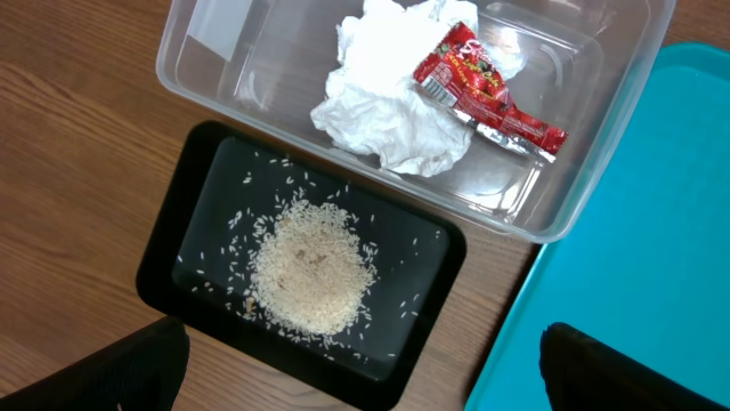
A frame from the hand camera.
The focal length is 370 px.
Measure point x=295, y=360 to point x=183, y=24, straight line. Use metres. 0.314
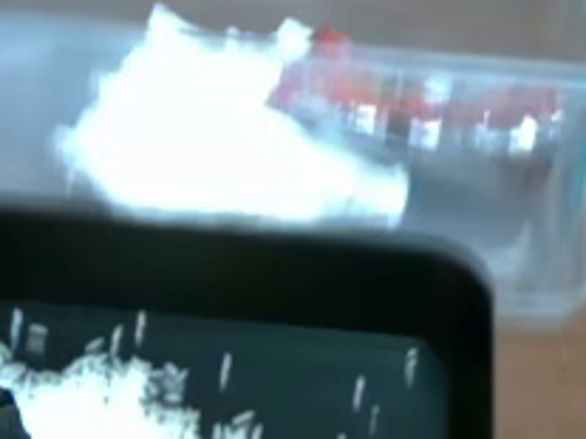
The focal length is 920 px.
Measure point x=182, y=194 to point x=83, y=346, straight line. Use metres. 0.064
